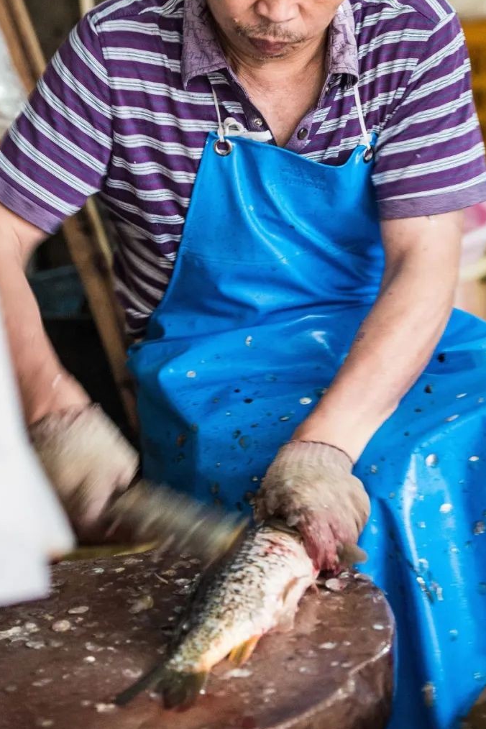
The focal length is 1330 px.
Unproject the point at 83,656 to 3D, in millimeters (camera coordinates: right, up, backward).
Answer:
(-229, -419, -1927)

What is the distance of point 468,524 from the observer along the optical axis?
246 centimetres

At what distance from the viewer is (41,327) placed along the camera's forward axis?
2.62 meters

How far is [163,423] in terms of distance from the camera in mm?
2749

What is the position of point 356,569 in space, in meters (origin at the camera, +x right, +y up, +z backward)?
(0.19, -0.35, -2.29)

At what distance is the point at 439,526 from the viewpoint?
242cm

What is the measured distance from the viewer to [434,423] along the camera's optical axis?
8.10 feet

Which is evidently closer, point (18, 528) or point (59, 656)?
point (18, 528)

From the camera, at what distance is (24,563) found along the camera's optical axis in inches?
45.7

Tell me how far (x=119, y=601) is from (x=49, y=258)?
3034mm

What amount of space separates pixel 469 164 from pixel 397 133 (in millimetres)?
158

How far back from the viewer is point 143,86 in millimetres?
2643

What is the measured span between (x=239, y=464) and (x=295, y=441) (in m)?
0.16

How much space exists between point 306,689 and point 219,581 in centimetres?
22

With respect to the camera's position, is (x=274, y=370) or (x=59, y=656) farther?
(x=274, y=370)

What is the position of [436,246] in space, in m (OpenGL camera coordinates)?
(0.38, 0.23, -2.63)

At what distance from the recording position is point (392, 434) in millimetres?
2467

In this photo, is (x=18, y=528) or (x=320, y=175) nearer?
(x=18, y=528)

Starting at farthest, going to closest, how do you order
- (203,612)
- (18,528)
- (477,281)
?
(477,281), (203,612), (18,528)

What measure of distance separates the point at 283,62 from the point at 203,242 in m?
0.40

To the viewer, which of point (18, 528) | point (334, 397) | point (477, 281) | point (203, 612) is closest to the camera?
point (18, 528)

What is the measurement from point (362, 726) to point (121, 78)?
4.59 ft

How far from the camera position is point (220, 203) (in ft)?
8.81
